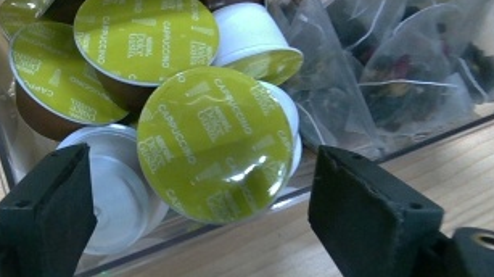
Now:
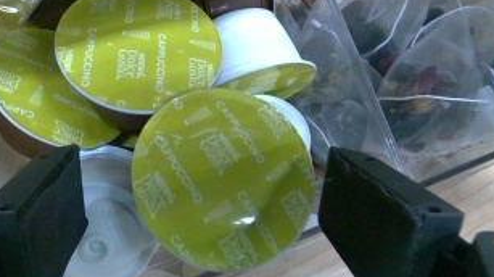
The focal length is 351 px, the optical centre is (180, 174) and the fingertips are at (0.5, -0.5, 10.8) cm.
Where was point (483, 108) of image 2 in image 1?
[452, 92]
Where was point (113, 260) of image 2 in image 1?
[114, 228]
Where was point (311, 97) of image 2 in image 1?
[300, 85]
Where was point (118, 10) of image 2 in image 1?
[128, 2]
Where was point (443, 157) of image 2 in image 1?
[418, 137]
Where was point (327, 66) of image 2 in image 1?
[313, 56]
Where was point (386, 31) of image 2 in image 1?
[367, 26]
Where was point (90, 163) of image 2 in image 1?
[101, 137]
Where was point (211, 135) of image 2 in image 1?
[207, 107]
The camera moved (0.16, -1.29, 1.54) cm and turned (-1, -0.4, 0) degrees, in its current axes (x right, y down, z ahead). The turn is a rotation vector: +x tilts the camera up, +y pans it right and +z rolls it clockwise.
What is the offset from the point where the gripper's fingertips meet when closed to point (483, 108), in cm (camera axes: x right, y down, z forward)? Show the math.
Match in image 1: (452, 92)
Lens distortion: small
Without the rotation = (452, 92) rotated by (1, 0.4, 0) degrees = (457, 85)
Disparity in x = 457 − 483 = -26 px
Pixels from centre = 457 − 180 = 277 px
Depth = (focal length × move right − pixels from centre × move ahead) ÷ disparity = (351 × 0.16 − 277 × 1.54) ÷ (-26) = (56.16 − 426.58) ÷ (-26) = -370.42 ÷ (-26) = 14.2 cm
Right of the camera ≈ 12.4 cm
Down from the camera ≈ -2.7 cm
Offset = (right, down, depth) − fingertips = (12.4, -2.7, 14.2) − (0.5, -0.5, 10.8) = (11.9, -2.2, 3.4) cm
Between the fingers? no
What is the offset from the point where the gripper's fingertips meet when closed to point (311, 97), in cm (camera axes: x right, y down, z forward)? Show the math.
Match in image 1: (300, 85)
Lens distortion: small
Without the rotation = (300, 85) rotated by (1, 0.4, 0) degrees = (303, 78)
Disparity in y = 78 − 97 = -19 px
Pixels from centre = 78 − 174 = -96 px
Depth = (focal length × move down − pixels from centre × move ahead) ÷ disparity = (351 × (-1.29) − (-96) × 1.54) ÷ (-19) = (-452.79 − (-147.84)) ÷ (-19) = -304.95 ÷ (-19) = 16.1 cm
Right of the camera = (x − centre x) × depth ÷ focal length = (311 − 180) × 16.1 ÷ 351 = 6.0 cm
Down from the camera = (y − centre y) × depth ÷ focal length = (97 − 174) × 16.1 ÷ 351 = -3.5 cm
Offset = (right, down, depth) − fingertips = (6.0, -3.5, 16.1) − (0.5, -0.5, 10.8) = (5.5, -3.0, 5.3) cm
Between the fingers? no
